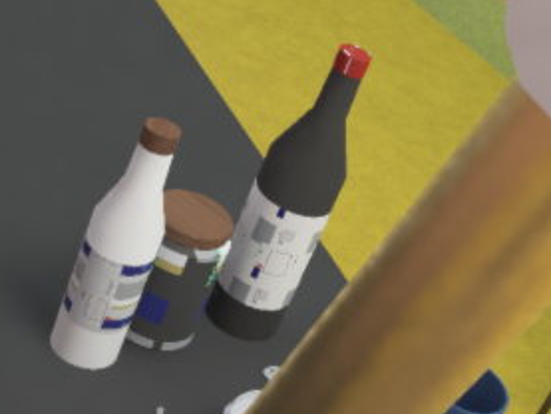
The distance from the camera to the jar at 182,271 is 113 centimetres.
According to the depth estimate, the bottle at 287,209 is 117 centimetres from the camera.
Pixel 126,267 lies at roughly 107 centimetres from the camera.
